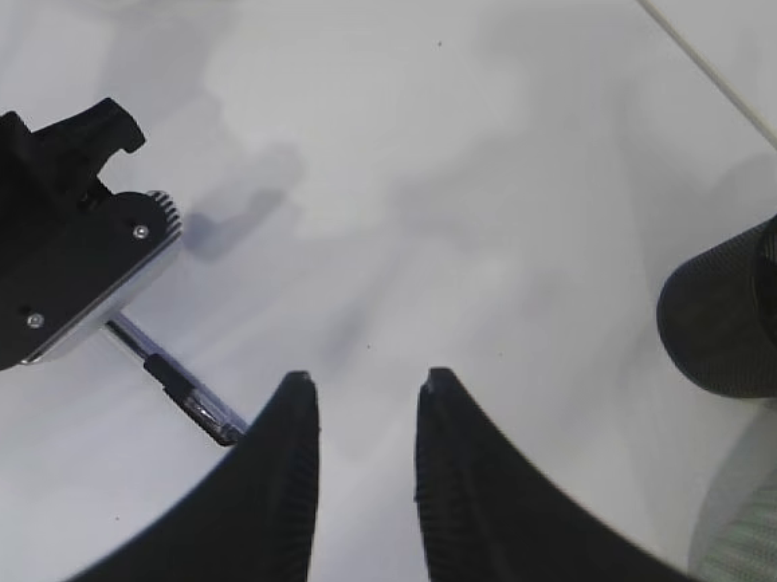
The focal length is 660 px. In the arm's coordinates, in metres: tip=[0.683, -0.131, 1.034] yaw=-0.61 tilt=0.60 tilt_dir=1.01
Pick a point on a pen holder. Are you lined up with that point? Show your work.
Pen holder: pixel (729, 303)
Going straight down, the gripper lands at: (372, 374)
Offset right in the picture ~ 0.153 m
Offset up in the picture ~ 0.029 m
Picture right, in the arm's axes = (cos(yaw), sin(yaw)) = (cos(-0.61), sin(-0.61)) = (0.820, -0.573)
Picture up, in the arm's axes = (-sin(yaw), cos(yaw)) = (0.573, 0.820)
Move = offset right * picture right + offset up * picture up = 0.153 * (0.820, -0.573) + 0.029 * (0.573, 0.820) = (0.142, -0.064) m
Target = tip + move = (0.683, -0.131) + (0.142, -0.064) = (0.825, -0.195) m
Distance to move = sqrt(0.142**2 + (-0.064)**2) = 0.156 m
Lined up (within 0.02 m)? 0.156 >= 0.02, so no
